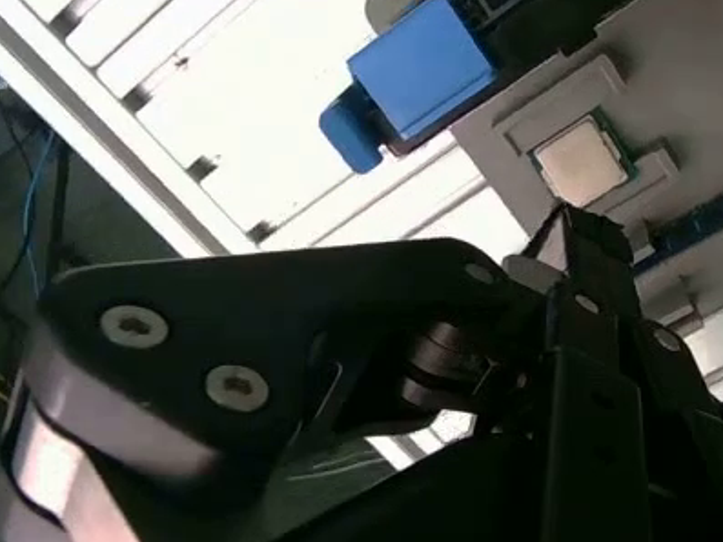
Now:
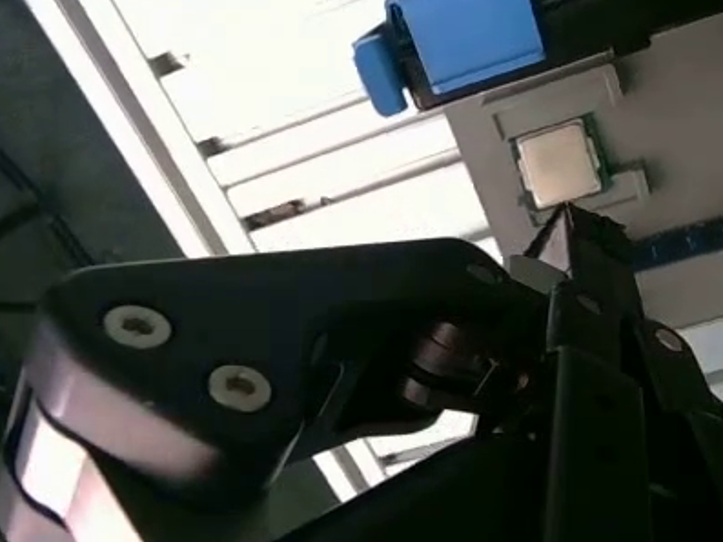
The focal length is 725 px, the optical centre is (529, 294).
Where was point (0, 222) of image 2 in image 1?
hidden
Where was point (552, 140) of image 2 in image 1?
[569, 143]
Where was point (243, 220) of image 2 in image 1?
hidden
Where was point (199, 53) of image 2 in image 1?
[226, 151]
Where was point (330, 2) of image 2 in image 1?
[329, 71]
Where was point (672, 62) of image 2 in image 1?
[666, 35]
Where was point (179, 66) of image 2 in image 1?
[213, 167]
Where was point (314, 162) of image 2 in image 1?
[358, 220]
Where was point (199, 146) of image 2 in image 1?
[249, 234]
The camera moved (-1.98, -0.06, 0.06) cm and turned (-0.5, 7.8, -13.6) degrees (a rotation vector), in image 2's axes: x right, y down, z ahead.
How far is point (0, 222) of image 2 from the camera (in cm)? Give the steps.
Same point in image 1: hidden, so can't triangulate
Depth ≈ 121.2 cm
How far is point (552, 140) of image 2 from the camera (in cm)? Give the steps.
Same point in image 1: (569, 143)
Lens distortion: small
Without the rotation = (569, 143) rotated by (0.5, -7.8, 13.6) degrees = (506, 139)
Parallax in x = 506 − 552 = -46 px
Pixels from centre = 506 − 529 = -23 px
Depth = (focal length × move right − pixels from centre × move ahead) ÷ parallax = (725 × (-1.98) − (-23) × 0.06) ÷ (-46) = (-1435.5 − (-1.38)) ÷ (-46) = -1434.12 ÷ (-46) = 31.2 cm
